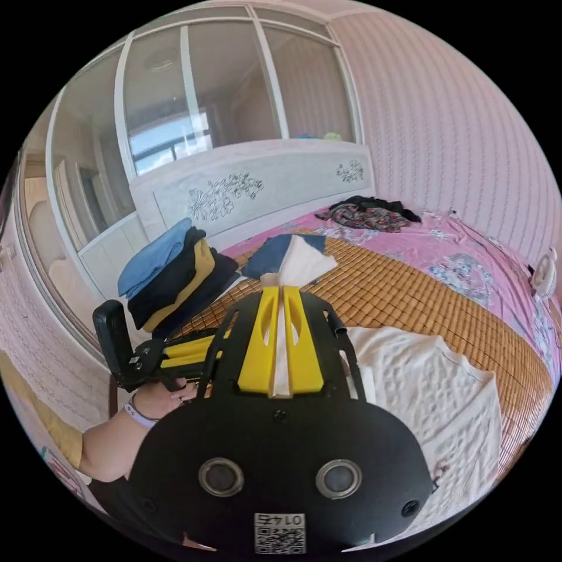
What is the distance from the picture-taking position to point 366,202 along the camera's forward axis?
987 millimetres

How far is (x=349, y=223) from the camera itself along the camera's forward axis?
2.997 ft

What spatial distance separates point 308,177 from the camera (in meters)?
1.005

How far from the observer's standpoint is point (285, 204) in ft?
3.300

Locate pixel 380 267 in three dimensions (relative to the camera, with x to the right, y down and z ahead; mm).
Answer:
(391, -73, 581)

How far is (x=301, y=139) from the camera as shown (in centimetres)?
87.7

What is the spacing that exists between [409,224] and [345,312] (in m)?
0.884

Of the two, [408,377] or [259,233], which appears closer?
[408,377]

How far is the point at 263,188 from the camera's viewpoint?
0.890m

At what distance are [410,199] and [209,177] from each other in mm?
1743

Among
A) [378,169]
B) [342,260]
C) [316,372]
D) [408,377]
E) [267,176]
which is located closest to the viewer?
[316,372]

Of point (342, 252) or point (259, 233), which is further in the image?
point (259, 233)

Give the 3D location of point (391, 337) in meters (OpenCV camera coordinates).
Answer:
(0.272, 0.127, 0.340)

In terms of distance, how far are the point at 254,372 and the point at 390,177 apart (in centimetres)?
197.5

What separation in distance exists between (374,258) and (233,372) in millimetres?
724

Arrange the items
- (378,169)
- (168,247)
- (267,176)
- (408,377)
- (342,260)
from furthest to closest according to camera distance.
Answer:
1. (378,169)
2. (267,176)
3. (342,260)
4. (168,247)
5. (408,377)

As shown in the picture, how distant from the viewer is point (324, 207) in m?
1.162

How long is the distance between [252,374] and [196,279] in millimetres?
478

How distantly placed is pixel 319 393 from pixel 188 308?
55.7 cm

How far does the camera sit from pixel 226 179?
769 mm

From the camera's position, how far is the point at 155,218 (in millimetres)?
662

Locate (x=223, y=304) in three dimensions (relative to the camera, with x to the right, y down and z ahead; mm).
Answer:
(-209, 68, 570)

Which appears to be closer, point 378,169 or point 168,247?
point 168,247
